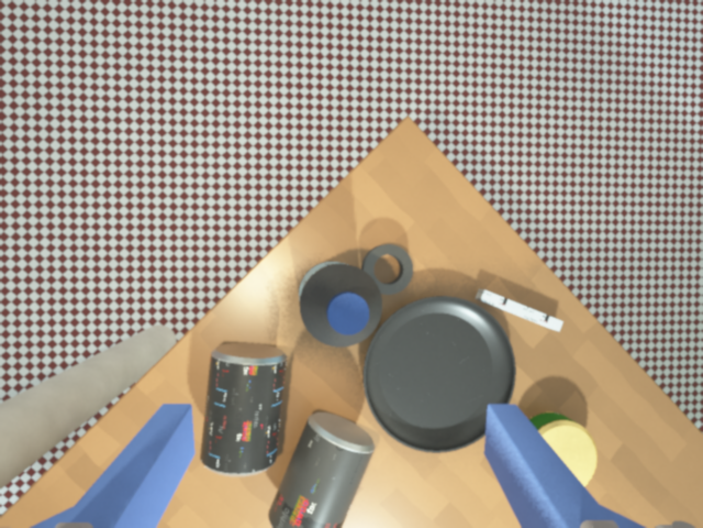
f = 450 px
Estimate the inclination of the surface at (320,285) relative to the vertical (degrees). 32°.
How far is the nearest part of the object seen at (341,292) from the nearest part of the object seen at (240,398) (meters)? 0.04 m.
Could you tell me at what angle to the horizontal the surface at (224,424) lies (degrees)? 21°.
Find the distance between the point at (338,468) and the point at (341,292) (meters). 0.19 m.
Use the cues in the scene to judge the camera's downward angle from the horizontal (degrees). 83°.
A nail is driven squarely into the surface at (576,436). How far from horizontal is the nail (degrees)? 90°.
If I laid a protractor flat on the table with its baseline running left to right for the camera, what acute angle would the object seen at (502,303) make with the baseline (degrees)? 22°.
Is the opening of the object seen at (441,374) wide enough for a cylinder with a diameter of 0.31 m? No.
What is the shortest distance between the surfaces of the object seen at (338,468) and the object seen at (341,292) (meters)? 0.09 m.
